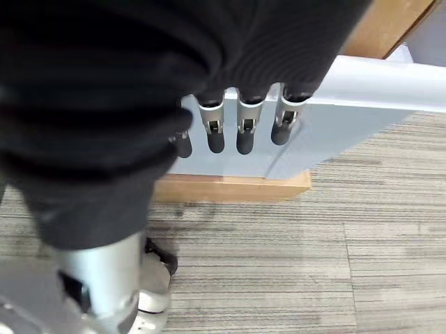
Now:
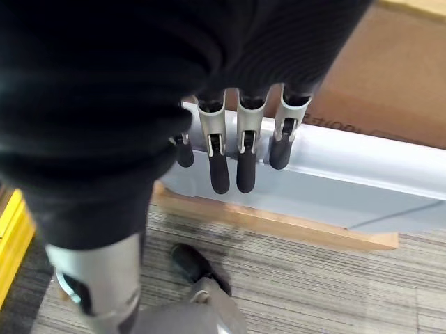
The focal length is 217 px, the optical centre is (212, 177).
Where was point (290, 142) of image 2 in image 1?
moved
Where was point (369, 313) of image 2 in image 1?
[305, 253]
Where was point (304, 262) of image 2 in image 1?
[244, 220]
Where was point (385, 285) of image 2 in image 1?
[316, 226]
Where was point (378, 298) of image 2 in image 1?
[312, 239]
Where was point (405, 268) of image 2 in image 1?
[332, 209]
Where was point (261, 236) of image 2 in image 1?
[202, 204]
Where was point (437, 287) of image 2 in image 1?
[362, 220]
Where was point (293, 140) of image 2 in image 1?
moved
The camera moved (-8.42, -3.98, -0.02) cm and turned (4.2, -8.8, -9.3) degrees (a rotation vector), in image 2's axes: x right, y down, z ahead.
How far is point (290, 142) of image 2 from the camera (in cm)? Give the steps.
Match in image 1: it moved, so can't triangulate
Depth ≈ 14.3 cm
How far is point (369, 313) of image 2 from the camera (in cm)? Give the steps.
Match in image 1: (305, 253)
Lens distortion: small
Corrected for the turn = (305, 253) rotated by (-4.2, 8.8, 9.3) degrees = (334, 297)
Shift in x = 334 - 369 = -35 px
Pixels from centre = 334 - 212 = 122 px
Depth = (focal length · move right - pixels from centre · move ahead) / shift = (217 · (-8.42) - 122 · (-0.02)) / (-35) = (-1827.14 - (-2.44)) / (-35) = -1824.7 / (-35) = 52.1 cm
